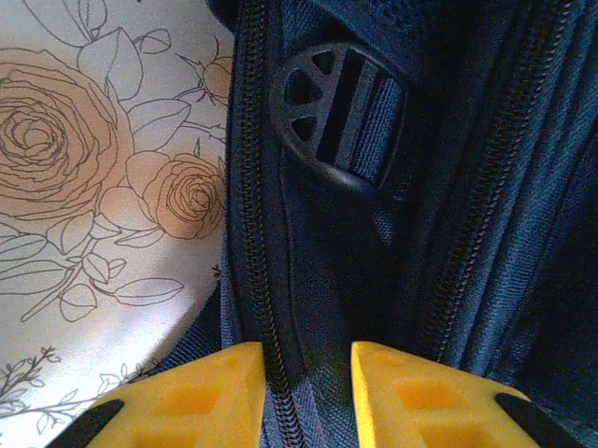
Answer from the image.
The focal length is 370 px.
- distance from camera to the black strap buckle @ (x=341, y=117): 10.2 centimetres
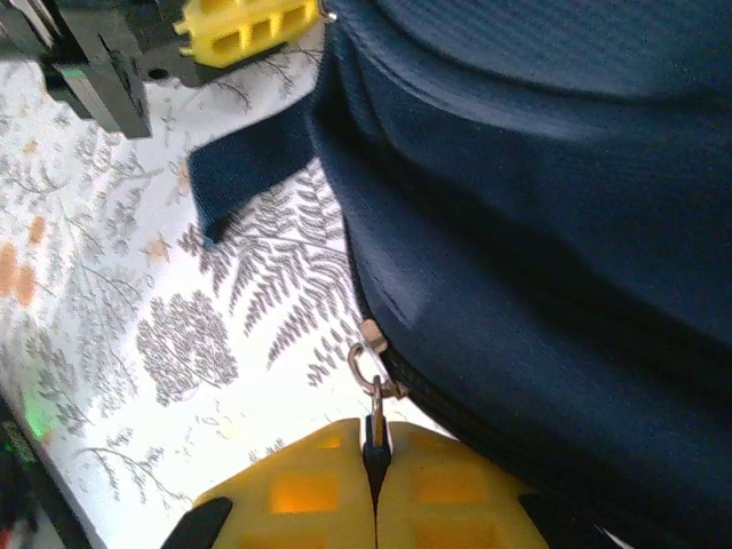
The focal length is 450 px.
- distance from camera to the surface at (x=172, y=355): 20.9 centimetres
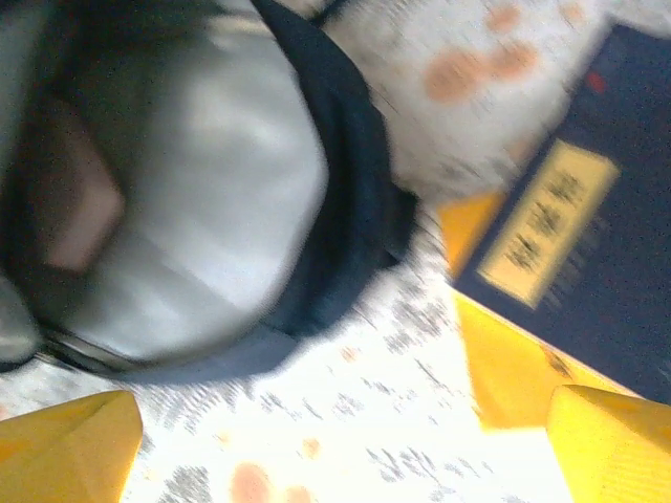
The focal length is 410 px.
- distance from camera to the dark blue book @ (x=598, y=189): 22.5 centimetres
